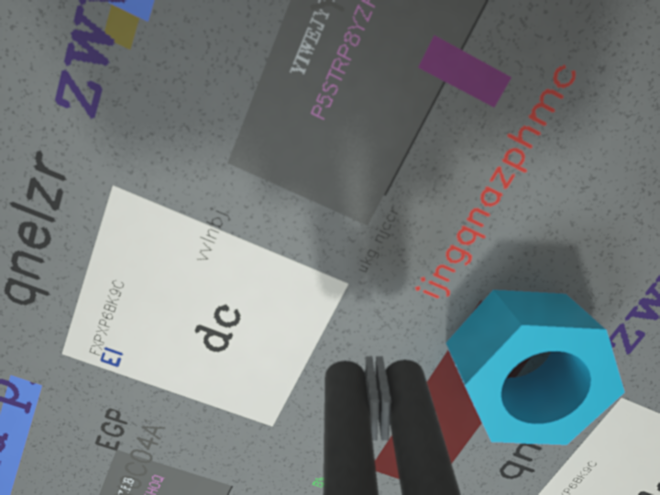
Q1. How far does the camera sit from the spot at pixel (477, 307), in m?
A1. Close to 0.134 m.

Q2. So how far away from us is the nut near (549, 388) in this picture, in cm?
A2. I'd say 13.4 cm.

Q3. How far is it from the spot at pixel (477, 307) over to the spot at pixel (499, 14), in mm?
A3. roughly 79 mm

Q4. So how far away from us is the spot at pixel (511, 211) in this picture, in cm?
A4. Looks like 12.3 cm.

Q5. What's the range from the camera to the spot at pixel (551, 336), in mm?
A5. Approximately 114 mm.

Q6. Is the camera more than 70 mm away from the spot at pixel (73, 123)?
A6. Yes.

